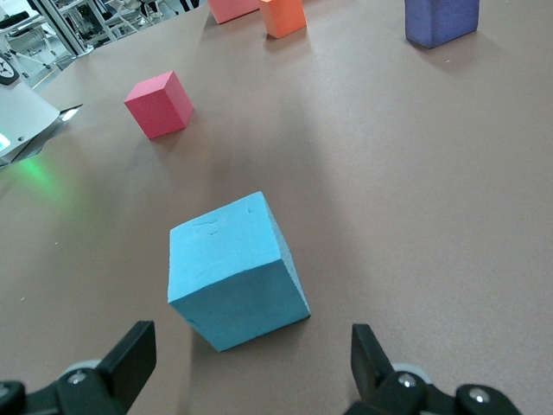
side shift to align with the purple cube (inches; positive means right):
7.4
the purple cube up/down offset (gripper frame) (inches; use signs: + is up):
9.6
the purple cube ahead of fingertips along the gripper's axis (inches):
9.2
